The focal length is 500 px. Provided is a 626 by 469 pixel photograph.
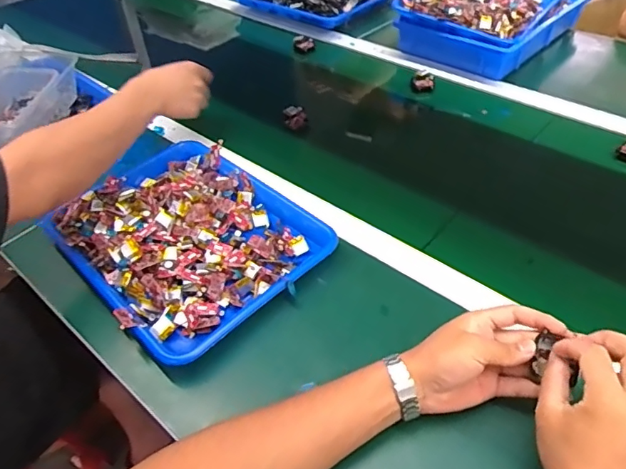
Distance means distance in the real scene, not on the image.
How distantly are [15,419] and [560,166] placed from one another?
1228 millimetres

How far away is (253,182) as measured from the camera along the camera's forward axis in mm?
676

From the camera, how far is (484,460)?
1.418 feet

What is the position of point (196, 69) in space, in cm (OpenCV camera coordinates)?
(-16.8, -23.8, 72.9)

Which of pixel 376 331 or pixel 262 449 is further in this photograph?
pixel 376 331

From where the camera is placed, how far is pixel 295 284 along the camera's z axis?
1.903 feet

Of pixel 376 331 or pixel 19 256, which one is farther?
pixel 19 256

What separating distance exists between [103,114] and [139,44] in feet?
3.556

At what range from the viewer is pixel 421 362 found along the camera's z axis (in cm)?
43.3

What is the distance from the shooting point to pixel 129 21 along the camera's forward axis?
147.7 centimetres

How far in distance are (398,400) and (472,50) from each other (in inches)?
26.92

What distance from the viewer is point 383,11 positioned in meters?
1.093

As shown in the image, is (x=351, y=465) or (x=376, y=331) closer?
(x=351, y=465)

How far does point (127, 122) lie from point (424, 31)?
568 millimetres

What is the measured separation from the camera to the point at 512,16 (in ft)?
2.835

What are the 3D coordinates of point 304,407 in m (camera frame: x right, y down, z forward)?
(-0.007, 0.142, 0.416)

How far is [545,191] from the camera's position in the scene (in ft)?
4.166

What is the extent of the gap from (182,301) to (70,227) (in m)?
0.193

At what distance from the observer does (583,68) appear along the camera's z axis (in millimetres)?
935

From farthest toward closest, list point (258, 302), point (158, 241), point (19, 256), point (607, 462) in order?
point (19, 256)
point (158, 241)
point (258, 302)
point (607, 462)

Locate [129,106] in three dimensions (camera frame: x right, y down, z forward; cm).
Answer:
(-23.2, -16.2, 63.7)

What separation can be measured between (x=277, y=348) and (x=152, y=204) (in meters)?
0.245

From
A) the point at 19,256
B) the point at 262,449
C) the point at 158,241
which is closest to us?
the point at 262,449
